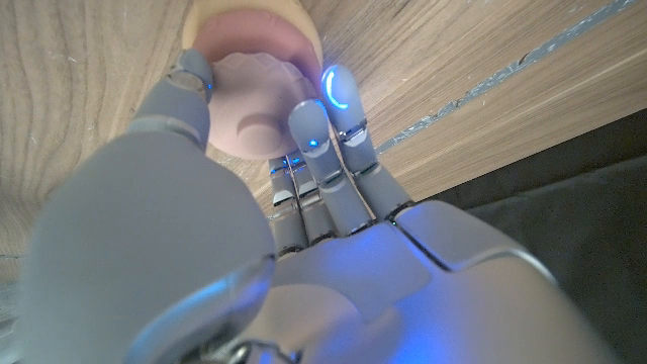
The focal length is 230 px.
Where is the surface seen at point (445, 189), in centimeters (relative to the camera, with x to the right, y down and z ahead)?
(25.9, 0.5, 46.2)

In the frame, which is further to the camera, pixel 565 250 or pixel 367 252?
pixel 565 250

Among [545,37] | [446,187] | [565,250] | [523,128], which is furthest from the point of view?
[446,187]

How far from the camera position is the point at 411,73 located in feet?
0.654

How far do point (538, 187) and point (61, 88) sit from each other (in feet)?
1.934

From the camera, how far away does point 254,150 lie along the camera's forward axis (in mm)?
131

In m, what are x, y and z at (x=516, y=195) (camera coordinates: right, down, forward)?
(0.342, 0.013, 0.392)

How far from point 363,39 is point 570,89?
263 mm

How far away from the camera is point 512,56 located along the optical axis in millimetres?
200

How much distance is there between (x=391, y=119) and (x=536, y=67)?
0.137 m

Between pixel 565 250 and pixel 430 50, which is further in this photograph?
pixel 565 250

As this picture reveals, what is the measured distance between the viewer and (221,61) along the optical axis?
4.39 inches

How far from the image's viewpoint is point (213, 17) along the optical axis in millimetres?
118

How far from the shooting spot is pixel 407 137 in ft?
0.927

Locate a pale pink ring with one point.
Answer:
(253, 111)

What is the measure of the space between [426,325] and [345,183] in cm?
6.9

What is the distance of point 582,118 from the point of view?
31.0cm

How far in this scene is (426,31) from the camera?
16.8cm
